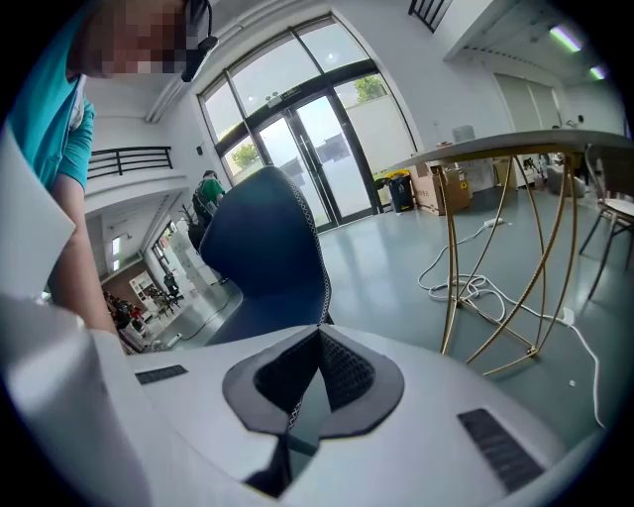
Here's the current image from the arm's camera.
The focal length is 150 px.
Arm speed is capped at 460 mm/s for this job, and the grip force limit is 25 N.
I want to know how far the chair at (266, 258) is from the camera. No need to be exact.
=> 0.4 m
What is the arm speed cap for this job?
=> 460 mm/s
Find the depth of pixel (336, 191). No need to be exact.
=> 2.6 m
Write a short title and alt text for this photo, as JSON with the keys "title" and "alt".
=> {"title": "Blue chair in a bright hall", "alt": "Fisheye view of a blue chair in front of tall glass doors, with a gold-legged table to the right and a person in a teal top at the left."}
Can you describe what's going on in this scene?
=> A wide fisheye view shows a bright indoor space with white walls, a smooth grey-green floor and tall glass doors. A blue chair stands in the middle, with a round table on thin gold legs to the right and a white cable on the floor near it. A person in a teal top leans in at the left, and the gripper's jaws are at the bottom.
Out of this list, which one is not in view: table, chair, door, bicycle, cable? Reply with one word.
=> Bicycle
